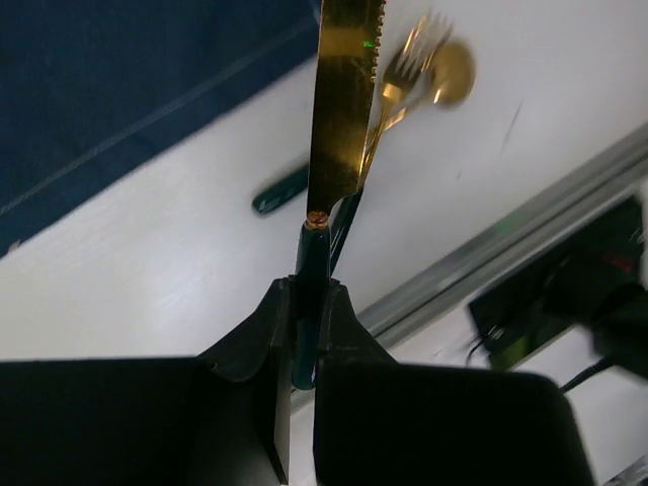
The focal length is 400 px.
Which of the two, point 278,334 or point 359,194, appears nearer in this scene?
point 278,334

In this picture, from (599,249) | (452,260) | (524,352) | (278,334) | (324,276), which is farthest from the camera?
(524,352)

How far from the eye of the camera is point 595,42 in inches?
11.67

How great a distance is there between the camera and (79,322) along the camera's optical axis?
0.855ft

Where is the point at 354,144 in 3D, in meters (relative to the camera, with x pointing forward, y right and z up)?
(0.115, 0.009, 0.029)

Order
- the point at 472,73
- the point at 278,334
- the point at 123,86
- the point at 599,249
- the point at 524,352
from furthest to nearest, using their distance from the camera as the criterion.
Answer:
the point at 524,352 → the point at 599,249 → the point at 472,73 → the point at 123,86 → the point at 278,334

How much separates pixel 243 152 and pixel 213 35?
0.218 ft

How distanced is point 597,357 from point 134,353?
36.3 centimetres

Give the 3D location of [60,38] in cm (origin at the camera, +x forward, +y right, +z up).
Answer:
(19.8, -13.3, 10.4)

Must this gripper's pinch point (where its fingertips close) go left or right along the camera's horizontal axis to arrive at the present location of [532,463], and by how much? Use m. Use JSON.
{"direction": "right", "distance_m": 0.021}

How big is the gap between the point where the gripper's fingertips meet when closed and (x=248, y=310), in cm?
15.9

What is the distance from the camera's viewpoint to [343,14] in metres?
0.098

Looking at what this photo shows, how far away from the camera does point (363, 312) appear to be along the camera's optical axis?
332 millimetres

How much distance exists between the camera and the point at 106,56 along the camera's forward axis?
207 mm

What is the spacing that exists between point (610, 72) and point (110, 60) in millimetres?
357

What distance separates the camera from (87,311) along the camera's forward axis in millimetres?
259

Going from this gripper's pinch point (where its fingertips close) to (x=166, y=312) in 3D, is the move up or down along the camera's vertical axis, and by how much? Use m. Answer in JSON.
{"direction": "down", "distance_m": 0.029}

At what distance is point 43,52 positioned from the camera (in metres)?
0.198

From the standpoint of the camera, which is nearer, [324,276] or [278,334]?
[278,334]

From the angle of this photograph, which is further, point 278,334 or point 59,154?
point 59,154

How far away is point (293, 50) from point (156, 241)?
5.73 inches

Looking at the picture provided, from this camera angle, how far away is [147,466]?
0.100 feet

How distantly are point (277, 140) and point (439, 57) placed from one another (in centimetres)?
12.0

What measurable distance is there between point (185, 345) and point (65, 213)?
0.400ft

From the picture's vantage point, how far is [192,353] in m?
0.297

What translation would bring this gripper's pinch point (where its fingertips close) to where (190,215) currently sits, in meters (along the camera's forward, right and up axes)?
(0.106, -0.079, 0.037)

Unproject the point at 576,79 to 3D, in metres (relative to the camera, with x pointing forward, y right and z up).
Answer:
(0.305, 0.196, 0.130)
